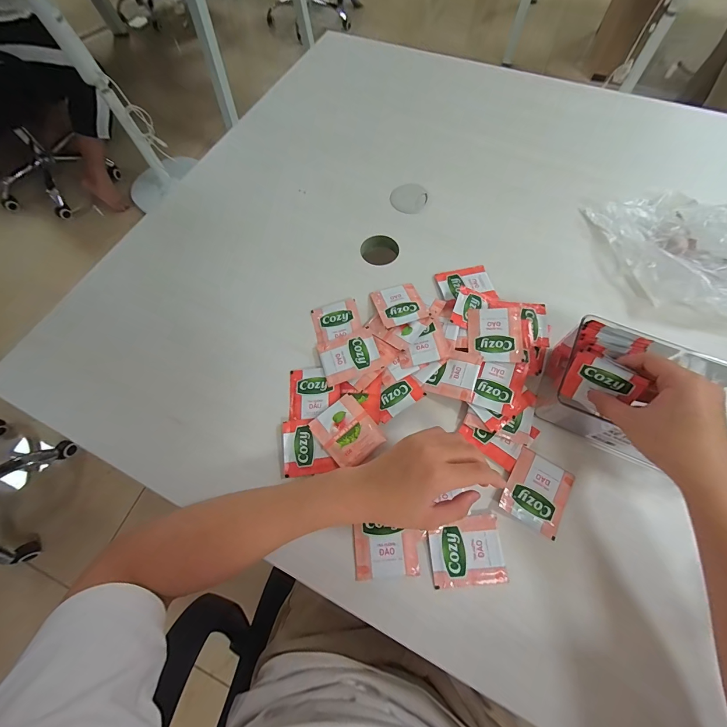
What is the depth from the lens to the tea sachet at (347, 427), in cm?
38.9
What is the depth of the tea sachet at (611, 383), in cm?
35.5
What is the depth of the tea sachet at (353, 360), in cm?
43.0
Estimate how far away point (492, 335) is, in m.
0.42
